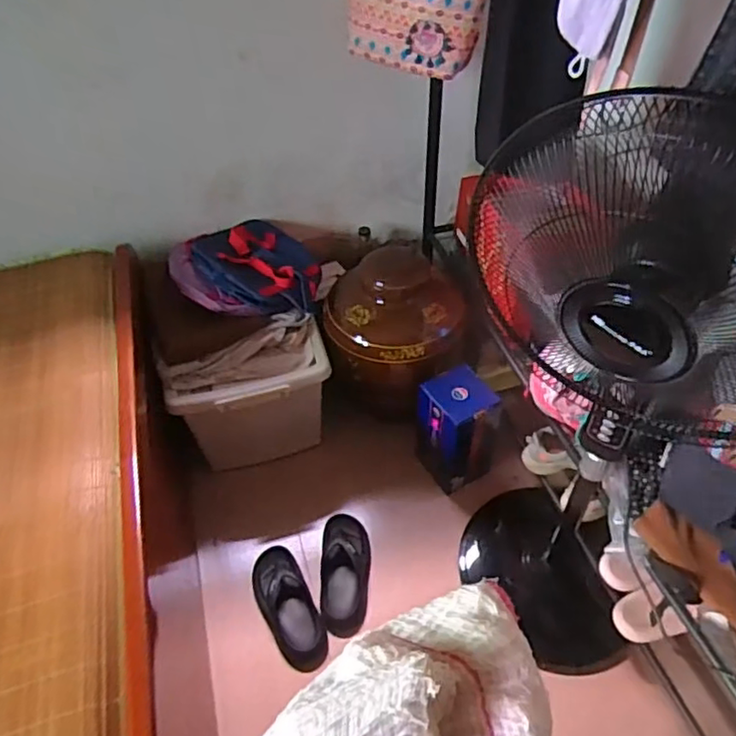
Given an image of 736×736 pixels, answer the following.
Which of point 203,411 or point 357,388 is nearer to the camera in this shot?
point 203,411

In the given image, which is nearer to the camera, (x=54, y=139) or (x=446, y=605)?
(x=446, y=605)

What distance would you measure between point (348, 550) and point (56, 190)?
3.808 feet

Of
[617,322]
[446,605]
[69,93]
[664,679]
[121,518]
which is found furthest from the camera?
[69,93]

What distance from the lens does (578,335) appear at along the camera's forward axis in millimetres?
661

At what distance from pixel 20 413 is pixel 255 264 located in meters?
0.624

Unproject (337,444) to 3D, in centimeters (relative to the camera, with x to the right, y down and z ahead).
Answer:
(-8.0, 20.2, 160.4)

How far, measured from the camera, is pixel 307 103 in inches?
69.14

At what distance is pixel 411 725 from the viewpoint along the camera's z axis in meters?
0.242

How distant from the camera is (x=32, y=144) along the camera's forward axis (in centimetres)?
145.3

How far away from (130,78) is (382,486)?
1233 mm

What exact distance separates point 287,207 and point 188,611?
117.5 centimetres

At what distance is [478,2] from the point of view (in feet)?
3.912

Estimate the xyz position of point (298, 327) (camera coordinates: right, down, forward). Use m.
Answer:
(-0.169, -0.099, 1.477)

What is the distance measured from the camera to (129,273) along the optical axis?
1.351 metres

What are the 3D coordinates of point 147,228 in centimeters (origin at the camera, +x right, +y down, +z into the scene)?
(-62.3, -39.6, 172.0)

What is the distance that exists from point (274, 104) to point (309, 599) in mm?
1326

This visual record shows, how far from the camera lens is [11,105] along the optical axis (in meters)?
1.382

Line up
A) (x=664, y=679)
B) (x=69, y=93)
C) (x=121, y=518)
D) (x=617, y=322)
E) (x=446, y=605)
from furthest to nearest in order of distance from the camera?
(x=69, y=93)
(x=664, y=679)
(x=121, y=518)
(x=617, y=322)
(x=446, y=605)

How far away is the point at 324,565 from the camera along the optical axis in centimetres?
136.3

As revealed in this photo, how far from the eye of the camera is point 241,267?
1.480 m

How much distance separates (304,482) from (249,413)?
29.5cm

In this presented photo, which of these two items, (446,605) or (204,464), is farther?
(204,464)
